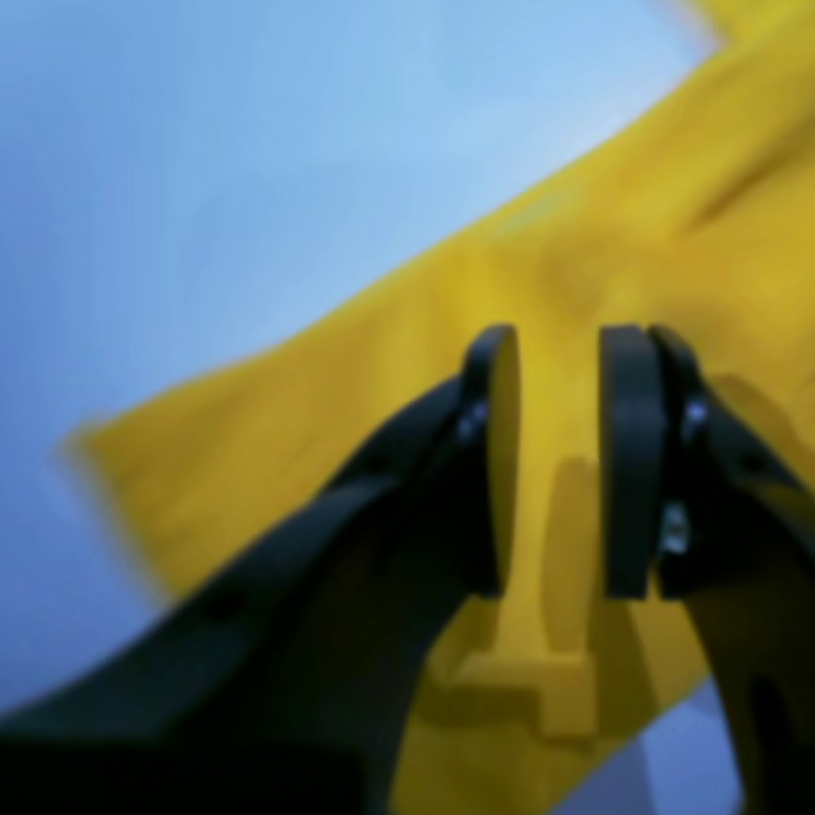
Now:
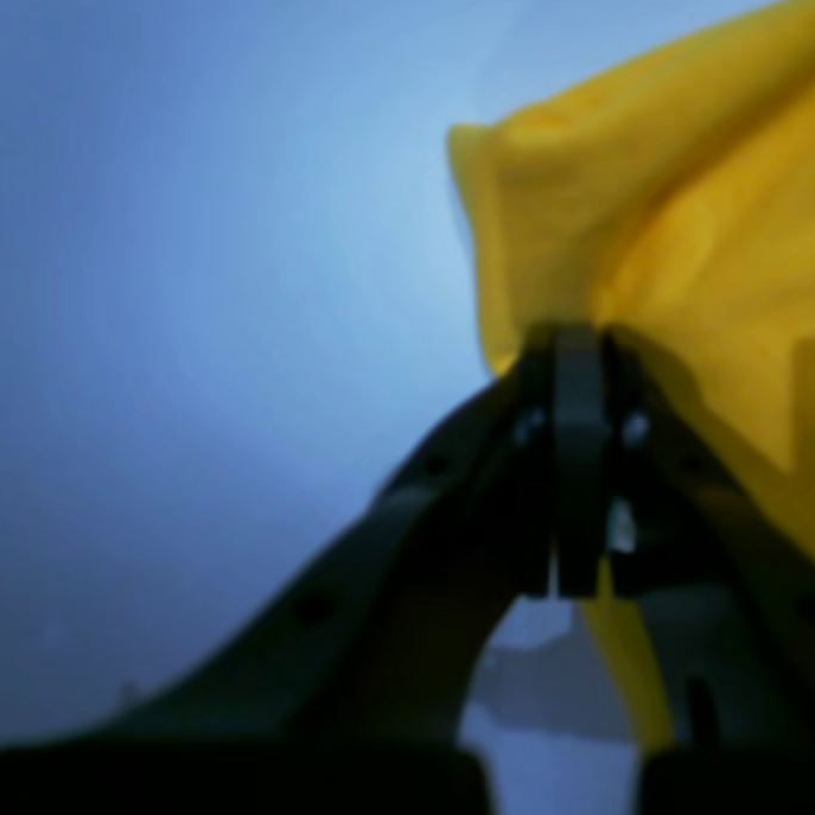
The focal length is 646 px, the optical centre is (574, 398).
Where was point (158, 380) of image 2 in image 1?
[2, 636]
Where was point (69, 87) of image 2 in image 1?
out of view
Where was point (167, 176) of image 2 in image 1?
[0, 498]
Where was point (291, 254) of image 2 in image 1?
[86, 529]
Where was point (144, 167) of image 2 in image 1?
out of view
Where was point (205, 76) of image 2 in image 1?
[20, 434]
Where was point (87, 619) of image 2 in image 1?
out of view
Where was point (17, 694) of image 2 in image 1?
out of view
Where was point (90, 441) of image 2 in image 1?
out of view
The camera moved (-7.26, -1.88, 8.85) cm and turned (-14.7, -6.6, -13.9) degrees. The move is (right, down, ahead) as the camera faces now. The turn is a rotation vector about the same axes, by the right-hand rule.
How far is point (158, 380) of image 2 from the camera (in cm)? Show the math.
Same point in image 1: (2, 636)
Lens distortion: too large to triangulate
Depth ≈ 14.3 cm
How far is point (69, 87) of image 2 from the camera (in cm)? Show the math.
Same point in image 1: out of view, so can't triangulate
Depth ≈ 13.4 cm
